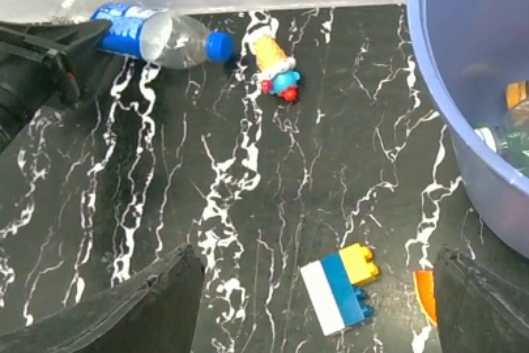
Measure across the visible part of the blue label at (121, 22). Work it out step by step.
Actual size: about 5.8 cm
Edges: (115, 52), (126, 4)
Size in pixels = sqrt((126 - 115)^2 + (52 - 4)^2) = 49 px
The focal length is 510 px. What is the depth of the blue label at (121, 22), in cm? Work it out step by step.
Depth = focal length * actual size / size in pixels = 510 * 5.8 / 49 = 60.4 cm
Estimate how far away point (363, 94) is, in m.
0.53
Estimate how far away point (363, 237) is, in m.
0.49
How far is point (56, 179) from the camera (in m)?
0.61
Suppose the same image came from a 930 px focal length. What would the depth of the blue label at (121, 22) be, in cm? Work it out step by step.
Depth = focal length * actual size / size in pixels = 930 * 5.8 / 49 = 110.1 cm
